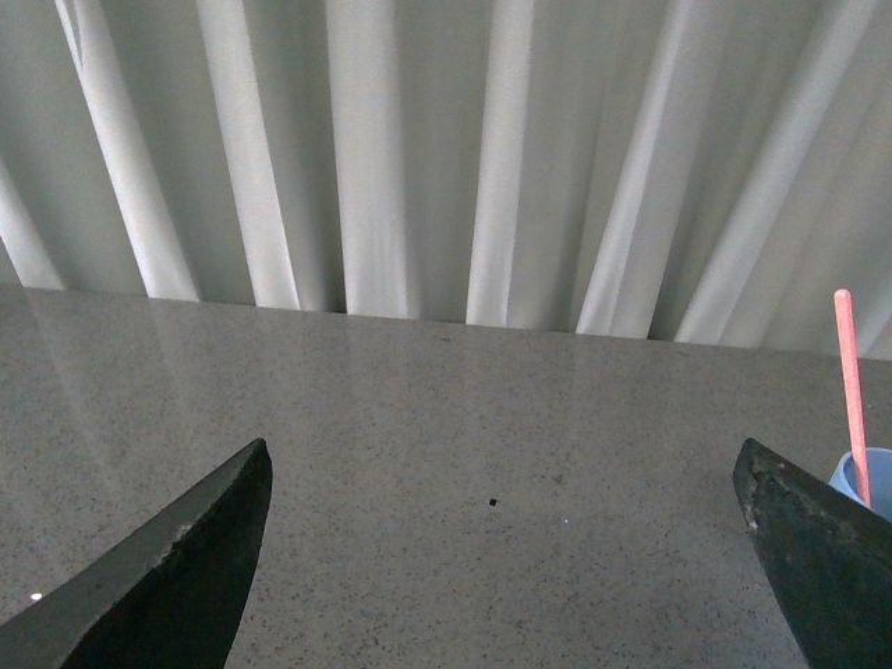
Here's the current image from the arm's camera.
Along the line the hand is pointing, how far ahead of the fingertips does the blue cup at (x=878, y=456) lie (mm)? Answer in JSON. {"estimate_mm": 199}
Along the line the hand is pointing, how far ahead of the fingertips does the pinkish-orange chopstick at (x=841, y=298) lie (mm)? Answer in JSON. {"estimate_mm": 180}
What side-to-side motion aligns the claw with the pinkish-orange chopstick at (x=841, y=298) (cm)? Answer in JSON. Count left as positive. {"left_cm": -19.6}
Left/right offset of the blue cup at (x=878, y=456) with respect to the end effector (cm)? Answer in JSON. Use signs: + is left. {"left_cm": -27.7}
